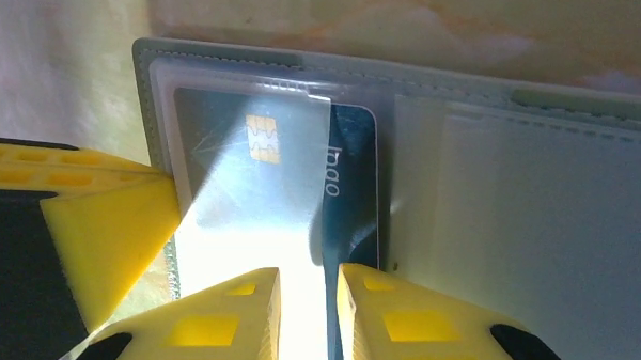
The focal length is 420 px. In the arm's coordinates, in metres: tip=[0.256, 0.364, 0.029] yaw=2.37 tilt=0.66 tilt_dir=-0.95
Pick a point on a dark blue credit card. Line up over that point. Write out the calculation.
Dark blue credit card: at (354, 170)
Where the gripper would land: (331, 266)
Error right in the picture ≈ 0.006 m
Error up in the picture ≈ 0.027 m
Picture right, in the arm's axes = (cos(yaw), sin(yaw)) = (cos(2.37), sin(2.37)) = (-0.717, 0.697)
Picture up, in the arm's axes = (-sin(yaw), cos(yaw)) = (-0.697, -0.717)
Move = error right * picture right + error up * picture up = 0.006 * (-0.717, 0.697) + 0.027 * (-0.697, -0.717) = (-0.023, -0.015) m
Goal = tip + move = (0.256, 0.364) + (-0.023, -0.015) = (0.233, 0.349) m
Length of the move = sqrt((-0.023)^2 + (-0.015)^2) = 0.027 m
Lined up before moving (within 0.02 m)? 0.027 >= 0.02, so no
